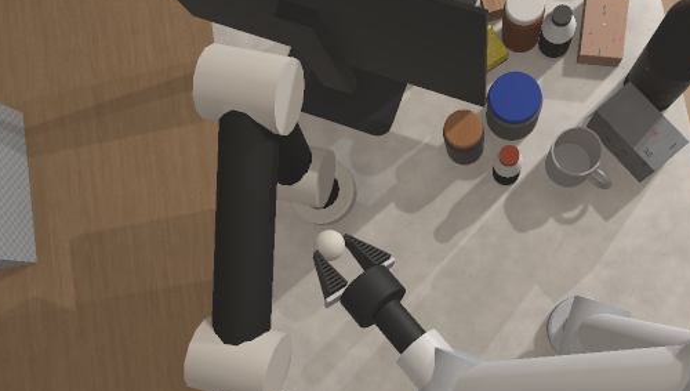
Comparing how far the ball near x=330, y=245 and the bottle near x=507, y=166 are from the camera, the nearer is the ball.
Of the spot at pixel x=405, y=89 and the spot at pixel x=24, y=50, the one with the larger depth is the spot at pixel x=24, y=50.
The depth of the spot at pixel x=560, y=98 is 103.5 centimetres.
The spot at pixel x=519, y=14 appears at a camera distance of 95.1 centimetres.
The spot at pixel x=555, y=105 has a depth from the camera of 103.5 centimetres.
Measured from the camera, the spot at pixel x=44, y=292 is 206.8 centimetres away.
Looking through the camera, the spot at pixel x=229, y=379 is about 69.5 centimetres away.
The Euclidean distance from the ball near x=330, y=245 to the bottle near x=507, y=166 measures 30.4 centimetres.
